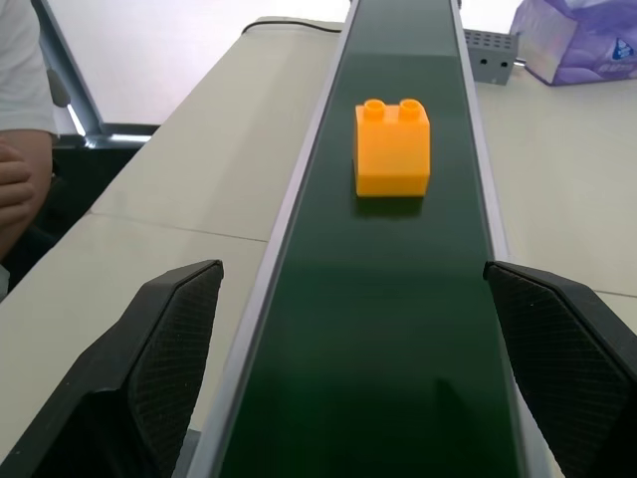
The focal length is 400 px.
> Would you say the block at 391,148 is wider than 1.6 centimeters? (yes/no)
Yes.
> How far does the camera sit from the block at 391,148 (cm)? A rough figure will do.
Approximately 16 centimeters.
